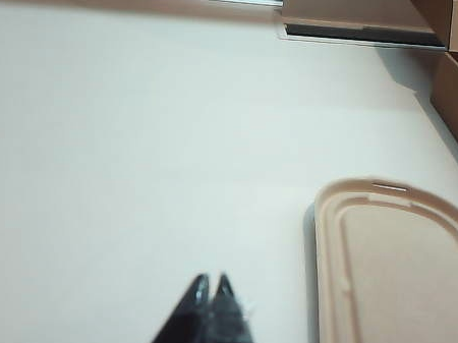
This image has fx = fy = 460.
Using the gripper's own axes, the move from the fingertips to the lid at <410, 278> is 108 mm to the right, 167 mm down and 149 mm forward.
